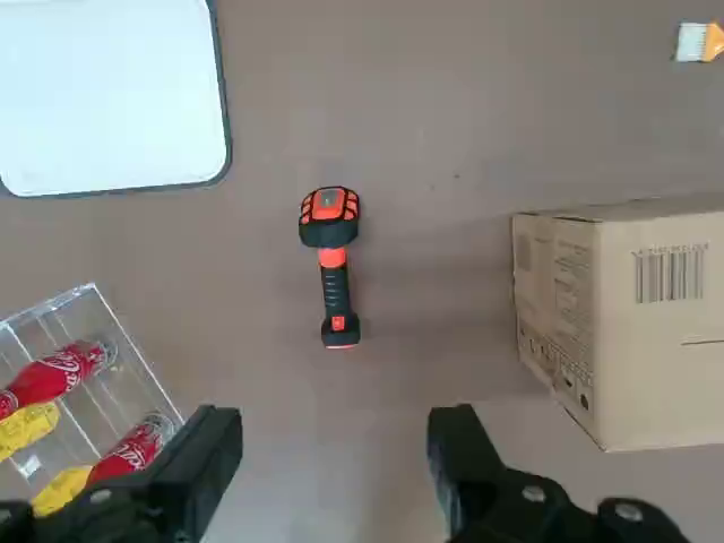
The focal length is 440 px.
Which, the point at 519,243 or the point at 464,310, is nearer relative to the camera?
the point at 519,243

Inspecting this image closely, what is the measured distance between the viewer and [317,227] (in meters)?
0.49

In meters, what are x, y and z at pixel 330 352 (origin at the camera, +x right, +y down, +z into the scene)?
(-0.048, 0.107, 0.613)

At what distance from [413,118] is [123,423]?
592mm

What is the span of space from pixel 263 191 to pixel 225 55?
0.573ft

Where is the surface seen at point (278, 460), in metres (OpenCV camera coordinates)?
(-0.129, 0.275, 0.648)

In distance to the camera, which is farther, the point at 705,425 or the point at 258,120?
the point at 258,120

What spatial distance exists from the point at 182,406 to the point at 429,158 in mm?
494

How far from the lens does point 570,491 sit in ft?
2.13

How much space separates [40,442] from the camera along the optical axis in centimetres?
63.6

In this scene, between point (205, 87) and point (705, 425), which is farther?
point (205, 87)

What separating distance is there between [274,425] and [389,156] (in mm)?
414

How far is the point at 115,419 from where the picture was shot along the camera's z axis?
631 mm

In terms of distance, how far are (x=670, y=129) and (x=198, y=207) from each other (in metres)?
0.62

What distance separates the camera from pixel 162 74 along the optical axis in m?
0.55

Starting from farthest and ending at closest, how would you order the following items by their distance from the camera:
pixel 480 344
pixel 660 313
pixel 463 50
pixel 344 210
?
1. pixel 480 344
2. pixel 463 50
3. pixel 344 210
4. pixel 660 313

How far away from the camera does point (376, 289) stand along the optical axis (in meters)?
0.59

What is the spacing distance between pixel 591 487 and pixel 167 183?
74.2cm

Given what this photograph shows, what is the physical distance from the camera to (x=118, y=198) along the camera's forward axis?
1.920ft

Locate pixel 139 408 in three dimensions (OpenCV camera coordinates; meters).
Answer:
(-0.329, 0.193, 0.633)

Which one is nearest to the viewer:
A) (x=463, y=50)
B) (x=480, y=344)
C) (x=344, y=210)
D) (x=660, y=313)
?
(x=660, y=313)

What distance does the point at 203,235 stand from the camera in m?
0.59

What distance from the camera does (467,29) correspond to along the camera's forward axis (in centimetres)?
53.7
